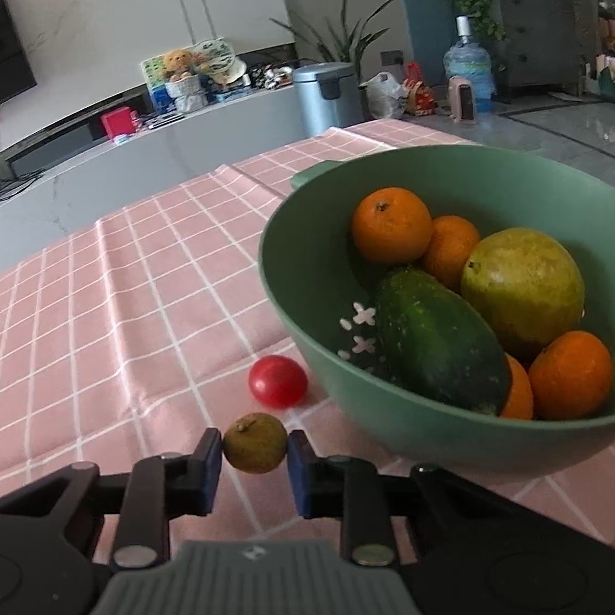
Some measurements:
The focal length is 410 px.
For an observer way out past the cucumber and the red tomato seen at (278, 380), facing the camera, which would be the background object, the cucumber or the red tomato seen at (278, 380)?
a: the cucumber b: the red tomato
a
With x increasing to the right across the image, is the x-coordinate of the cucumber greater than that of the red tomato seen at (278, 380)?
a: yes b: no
a
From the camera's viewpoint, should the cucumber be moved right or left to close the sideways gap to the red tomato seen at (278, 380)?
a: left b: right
a
